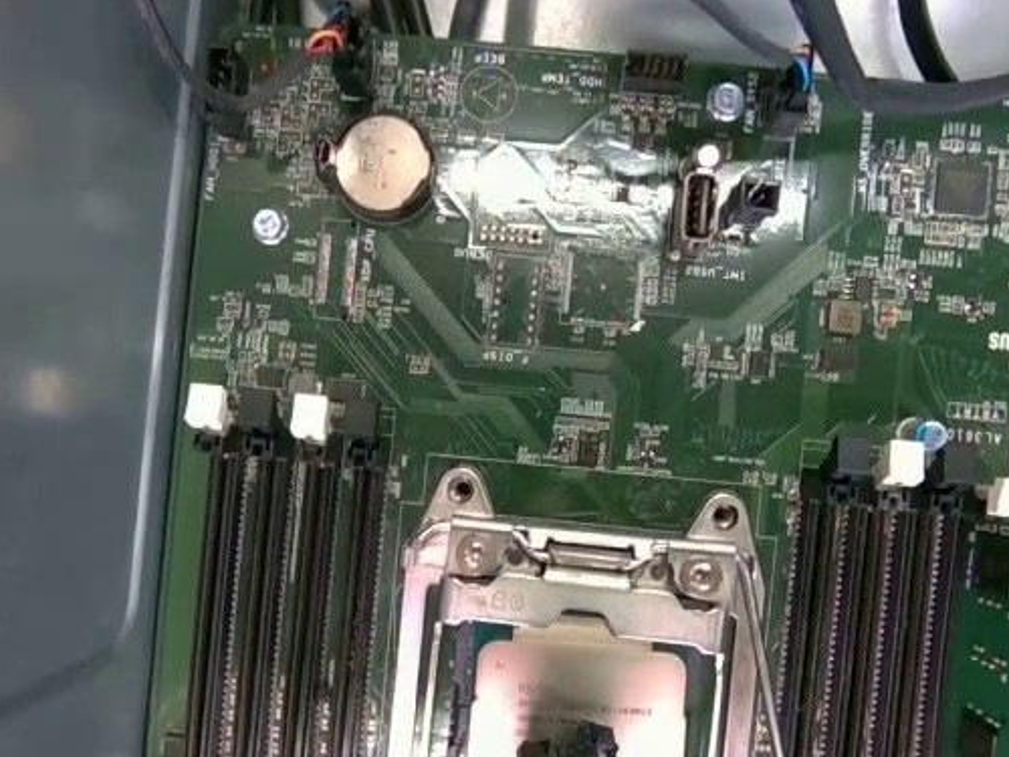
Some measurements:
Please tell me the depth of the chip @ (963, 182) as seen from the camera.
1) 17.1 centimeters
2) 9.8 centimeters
1
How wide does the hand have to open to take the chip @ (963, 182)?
1.2 centimeters
